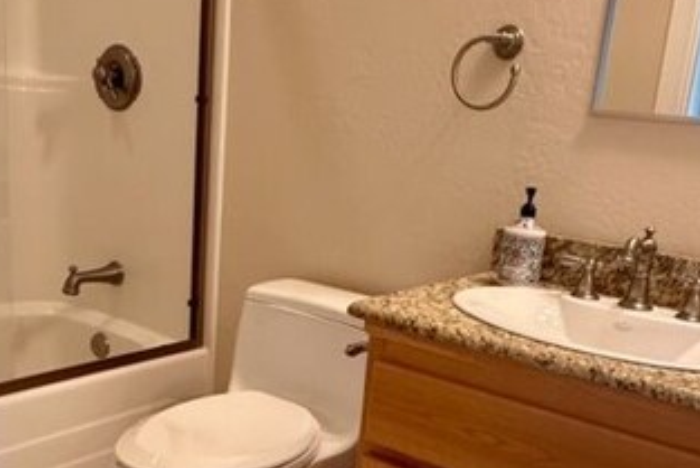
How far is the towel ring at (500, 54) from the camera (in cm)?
151.9
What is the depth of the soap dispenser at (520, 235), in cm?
145.7
